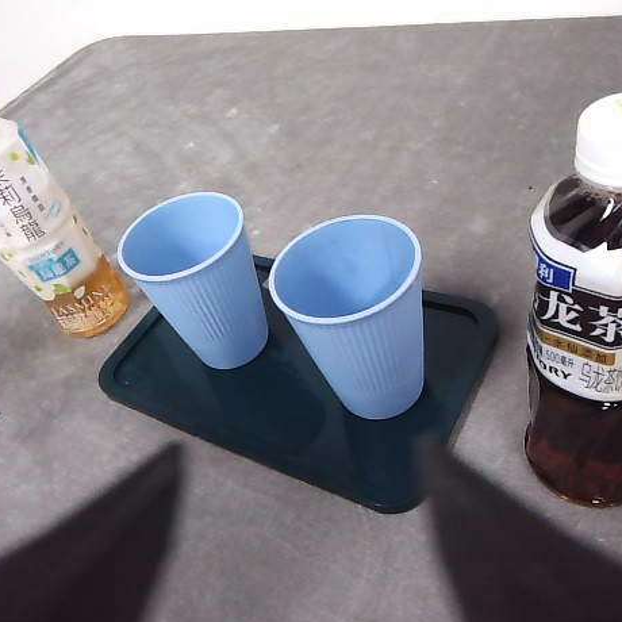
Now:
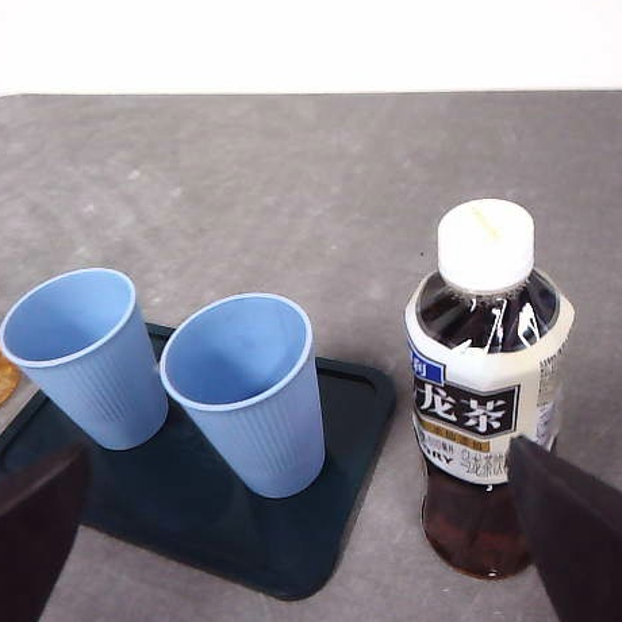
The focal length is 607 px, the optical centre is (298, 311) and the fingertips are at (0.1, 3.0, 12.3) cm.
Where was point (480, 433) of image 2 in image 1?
[607, 343]
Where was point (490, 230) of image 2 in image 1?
out of view
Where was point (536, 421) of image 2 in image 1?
out of view
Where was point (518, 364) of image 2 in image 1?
out of view
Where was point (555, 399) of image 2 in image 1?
out of view
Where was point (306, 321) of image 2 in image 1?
[414, 242]
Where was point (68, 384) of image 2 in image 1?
[180, 300]
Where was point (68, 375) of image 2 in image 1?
[180, 290]
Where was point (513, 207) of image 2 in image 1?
out of view
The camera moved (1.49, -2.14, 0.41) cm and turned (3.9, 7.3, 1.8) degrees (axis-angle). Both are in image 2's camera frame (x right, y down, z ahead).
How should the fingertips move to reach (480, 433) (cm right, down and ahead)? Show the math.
Same point in image 1: (607, 343)
Lens distortion: small
Without the rotation = (607, 343) rotated by (-3.9, -7.3, -1.8) degrees = (518, 374)
Disparity in y = 374 - 433 = -59 px
Pixels from centre = 374 - 311 = 63 px
Depth = (focal length × move down - pixels from centre × move ahead) / disparity = (607 × (-2.14) - 63 × 0.41) / (-59) = (-1298.98 - 25.83) / (-59) = -1324.81 / (-59) = 22.5 cm
Right of the camera = (x - centre x) × depth / focal length = (480 - 298) × 22.5 / 607 = 6.7 cm
Down from the camera = (y - centre y) × depth / focal length = (433 - 311) × 22.5 / 607 = 4.5 cm
Offset = (right, down, depth) - fingertips = (6.7, 4.5, 22.5) - (0.1, 3.0, 12.3) = (6.6, 1.5, 10.2) cm
If I closed now, would that point be between the fingertips? no
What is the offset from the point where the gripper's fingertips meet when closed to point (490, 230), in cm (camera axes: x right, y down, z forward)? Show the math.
Same point in image 1: out of view, so can't triangulate
Depth by eye ≈ 20.2 cm
Right of the camera = (x - centre x) × depth / focal length = (490 - 298) × 20.2 / 607 = 6.4 cm
Down from the camera = (y - centre y) × depth / focal length = (230 - 311) × 20.2 / 607 = -2.7 cm
Offset = (right, down, depth) - fingertips = (6.4, -2.7, 20.2) - (0.1, 3.0, 12.3) = (6.3, -5.7, 7.9) cm
If I closed now, would that point be between the fingertips? no
